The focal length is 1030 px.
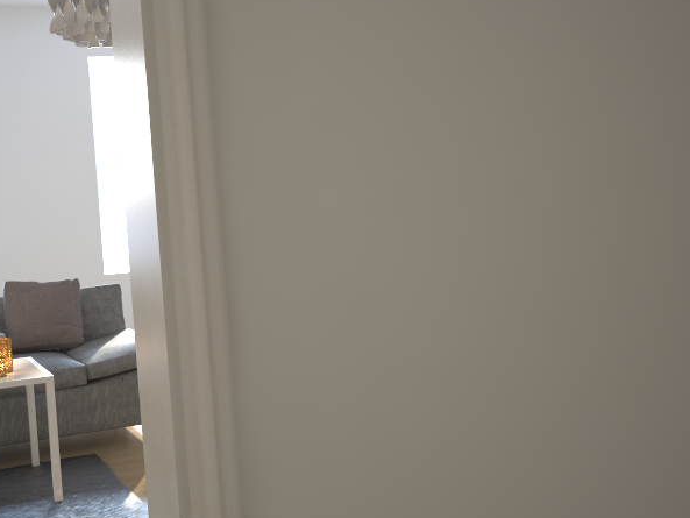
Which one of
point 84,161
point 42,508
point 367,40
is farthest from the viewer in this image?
point 84,161

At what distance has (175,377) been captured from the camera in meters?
1.02

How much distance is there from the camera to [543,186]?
1196mm

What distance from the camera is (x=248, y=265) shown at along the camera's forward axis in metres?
1.05

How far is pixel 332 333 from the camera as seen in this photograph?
3.58ft

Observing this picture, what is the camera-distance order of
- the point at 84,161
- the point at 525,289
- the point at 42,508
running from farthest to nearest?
the point at 84,161 → the point at 42,508 → the point at 525,289

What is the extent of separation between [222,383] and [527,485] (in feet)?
1.29

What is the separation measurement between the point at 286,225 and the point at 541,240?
315mm

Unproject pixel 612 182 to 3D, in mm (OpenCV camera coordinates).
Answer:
(319, -92, 1235)

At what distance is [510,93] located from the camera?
118 centimetres

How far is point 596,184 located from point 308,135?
370 millimetres

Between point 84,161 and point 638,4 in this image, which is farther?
point 84,161

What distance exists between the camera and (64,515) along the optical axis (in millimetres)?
3913

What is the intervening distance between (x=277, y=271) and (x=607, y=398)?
1.46 feet

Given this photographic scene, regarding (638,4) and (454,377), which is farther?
(638,4)

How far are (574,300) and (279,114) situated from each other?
42 centimetres

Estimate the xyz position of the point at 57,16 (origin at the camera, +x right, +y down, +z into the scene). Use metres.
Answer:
(-0.99, -0.83, 3.50)

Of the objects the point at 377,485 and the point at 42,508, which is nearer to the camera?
the point at 377,485

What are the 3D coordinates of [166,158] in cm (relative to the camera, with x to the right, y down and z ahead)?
(-18, -10, 102)

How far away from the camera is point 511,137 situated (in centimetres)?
118

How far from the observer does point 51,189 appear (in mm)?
7884

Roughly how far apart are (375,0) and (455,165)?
0.20 meters

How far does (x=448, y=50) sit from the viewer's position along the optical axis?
1.14 m
